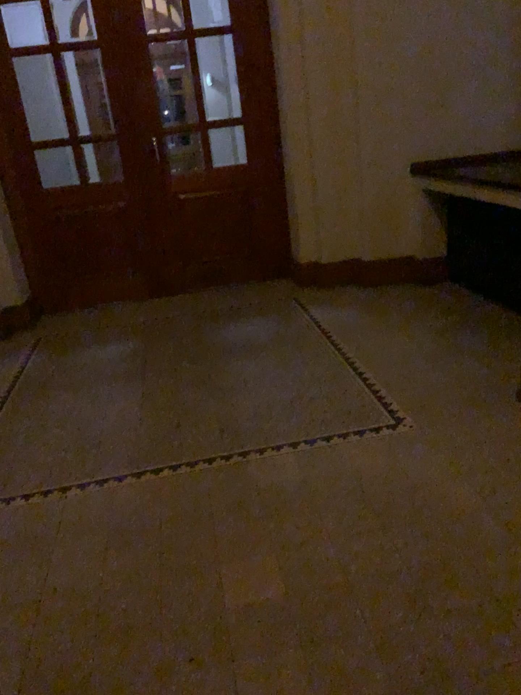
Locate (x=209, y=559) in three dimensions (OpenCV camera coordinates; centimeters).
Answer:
(-18, 77, 202)

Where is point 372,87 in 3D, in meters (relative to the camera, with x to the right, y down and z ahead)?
(0.86, -1.93, 4.41)

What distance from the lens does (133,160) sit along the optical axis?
497 cm

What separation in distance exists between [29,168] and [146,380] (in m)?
2.48

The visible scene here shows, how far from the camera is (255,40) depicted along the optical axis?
4.74 m

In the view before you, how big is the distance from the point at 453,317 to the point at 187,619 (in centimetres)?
292

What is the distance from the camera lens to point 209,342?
4.08 m

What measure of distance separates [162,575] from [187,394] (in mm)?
1440

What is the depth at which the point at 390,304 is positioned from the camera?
448cm

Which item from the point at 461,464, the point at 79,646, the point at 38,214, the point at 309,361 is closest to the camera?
the point at 79,646

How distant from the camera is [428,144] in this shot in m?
4.54

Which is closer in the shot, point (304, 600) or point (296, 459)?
point (304, 600)

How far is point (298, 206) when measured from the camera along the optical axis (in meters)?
4.93

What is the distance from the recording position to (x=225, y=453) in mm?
2682

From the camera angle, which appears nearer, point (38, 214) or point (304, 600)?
point (304, 600)

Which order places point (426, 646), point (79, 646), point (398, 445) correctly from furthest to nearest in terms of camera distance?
point (398, 445) > point (79, 646) > point (426, 646)

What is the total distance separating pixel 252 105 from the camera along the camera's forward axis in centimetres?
497

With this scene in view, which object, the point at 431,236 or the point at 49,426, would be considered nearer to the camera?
the point at 49,426

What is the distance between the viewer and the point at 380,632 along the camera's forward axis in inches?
65.6

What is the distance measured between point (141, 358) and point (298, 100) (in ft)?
7.79

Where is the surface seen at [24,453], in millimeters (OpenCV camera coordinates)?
(-1164, 562, 2865)

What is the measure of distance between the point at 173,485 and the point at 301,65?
3439 millimetres

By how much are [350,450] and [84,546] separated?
3.84 feet
